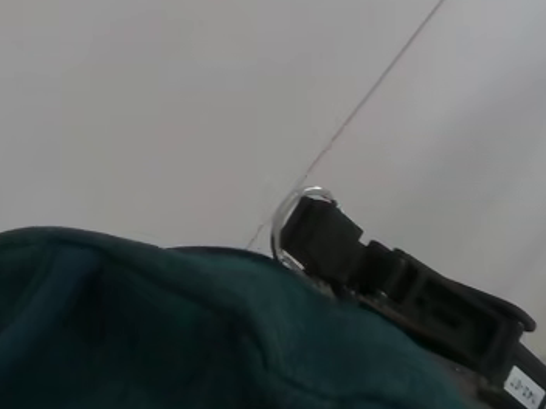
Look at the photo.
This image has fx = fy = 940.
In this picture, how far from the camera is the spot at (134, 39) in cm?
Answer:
Roughly 53.6 cm from the viewpoint.
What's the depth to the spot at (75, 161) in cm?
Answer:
Its depth is about 55.4 cm.
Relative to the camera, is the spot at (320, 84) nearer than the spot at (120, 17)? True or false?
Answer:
False.
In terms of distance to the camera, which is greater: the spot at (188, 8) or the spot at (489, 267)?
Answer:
The spot at (489, 267) lies farther out.
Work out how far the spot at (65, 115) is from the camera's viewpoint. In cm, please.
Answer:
52.9 cm.
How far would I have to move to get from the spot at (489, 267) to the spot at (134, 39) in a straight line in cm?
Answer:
It's about 79.1 cm.
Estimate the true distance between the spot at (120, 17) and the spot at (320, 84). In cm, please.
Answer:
About 21.8 cm.
